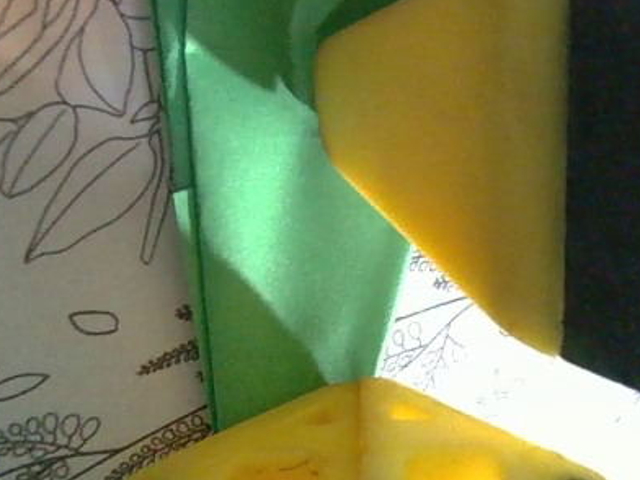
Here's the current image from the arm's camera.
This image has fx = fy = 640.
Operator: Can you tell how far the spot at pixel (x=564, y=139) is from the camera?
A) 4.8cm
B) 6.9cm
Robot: A)
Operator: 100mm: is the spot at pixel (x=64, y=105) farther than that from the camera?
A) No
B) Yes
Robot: A)
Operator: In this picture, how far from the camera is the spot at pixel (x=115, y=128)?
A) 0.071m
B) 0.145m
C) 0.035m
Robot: A)
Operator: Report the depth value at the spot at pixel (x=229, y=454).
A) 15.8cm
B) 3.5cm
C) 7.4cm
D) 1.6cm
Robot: C)
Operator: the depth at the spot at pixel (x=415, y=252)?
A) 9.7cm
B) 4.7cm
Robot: A)
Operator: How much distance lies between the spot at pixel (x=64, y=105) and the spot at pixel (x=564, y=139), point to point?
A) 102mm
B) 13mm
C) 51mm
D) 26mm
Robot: C)
